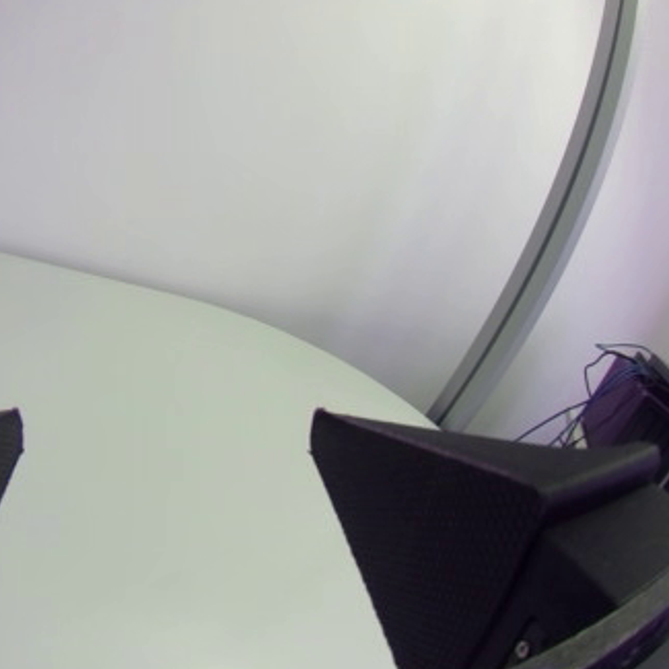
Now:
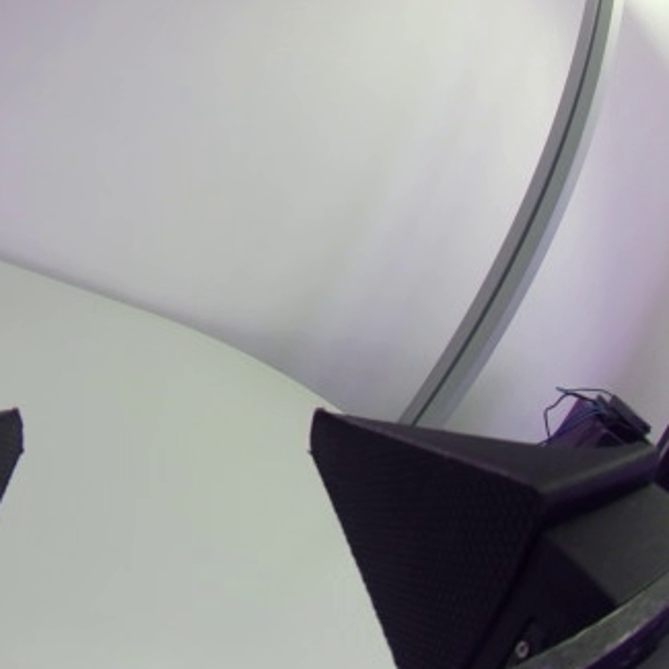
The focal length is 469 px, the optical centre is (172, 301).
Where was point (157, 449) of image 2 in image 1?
[194, 458]
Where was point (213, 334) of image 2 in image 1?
[244, 315]
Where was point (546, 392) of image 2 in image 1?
[586, 350]
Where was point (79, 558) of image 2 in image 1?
[120, 590]
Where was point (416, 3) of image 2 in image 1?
out of view
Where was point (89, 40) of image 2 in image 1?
[88, 19]
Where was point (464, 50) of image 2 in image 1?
[489, 4]
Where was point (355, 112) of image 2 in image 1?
[379, 75]
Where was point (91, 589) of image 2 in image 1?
[134, 621]
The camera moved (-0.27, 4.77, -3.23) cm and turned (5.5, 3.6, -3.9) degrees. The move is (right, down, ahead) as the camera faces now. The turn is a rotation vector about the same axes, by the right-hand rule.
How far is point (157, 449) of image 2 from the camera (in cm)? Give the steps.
Match in image 1: (194, 458)
Lens distortion: too large to triangulate
Depth ≈ 47.1 cm
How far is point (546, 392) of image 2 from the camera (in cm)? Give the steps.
Match in image 1: (586, 350)
Lens distortion: too large to triangulate
Depth ≈ 98.0 cm
